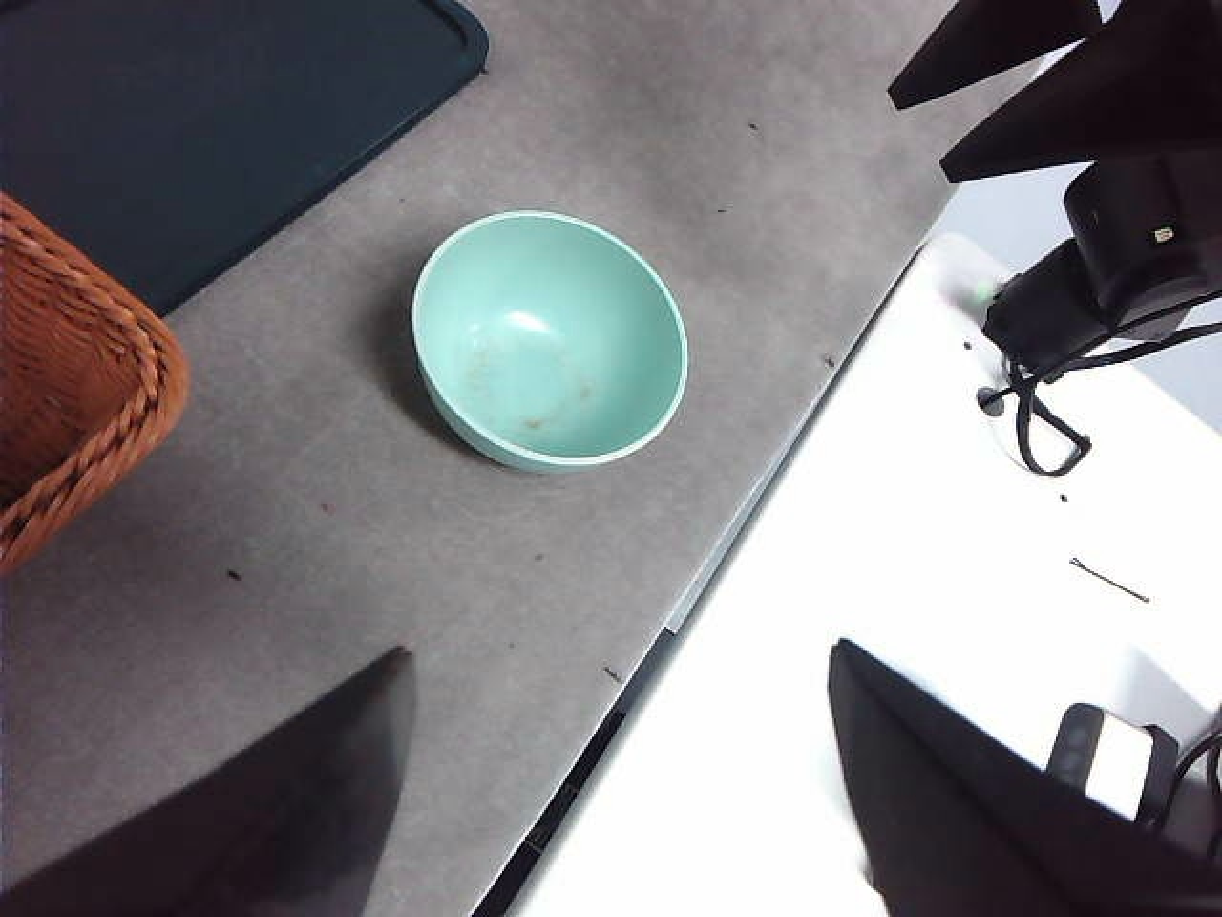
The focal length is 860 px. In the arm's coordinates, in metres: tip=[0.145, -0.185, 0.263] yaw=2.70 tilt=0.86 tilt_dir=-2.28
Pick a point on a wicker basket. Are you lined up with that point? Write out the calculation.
Wicker basket: at (90, 363)
Where the gripper would land if lowered vertically: (448, 811)
Offset right in the picture ≈ -0.144 m
Offset up in the picture ≈ 0.142 m
Picture right, in the arm's axes = (cos(yaw), sin(yaw)) = (cos(2.70), sin(2.70)) = (-0.904, 0.427)
Picture up, in the arm's axes = (-sin(yaw), cos(yaw)) = (-0.427, -0.904)
Move = offset right × picture right + offset up × picture up = -0.144 × (-0.904, 0.427) + 0.142 × (-0.427, -0.904) = (0.070, -0.190) m
New position = tip + move = (0.145, -0.185) + (0.070, -0.190) = (0.215, -0.375) m
Distance to move = √(0.070² + (-0.190)²) = 0.202 m
Lined up (within 0.02 m)? 0.202 ≥ 0.02, so no
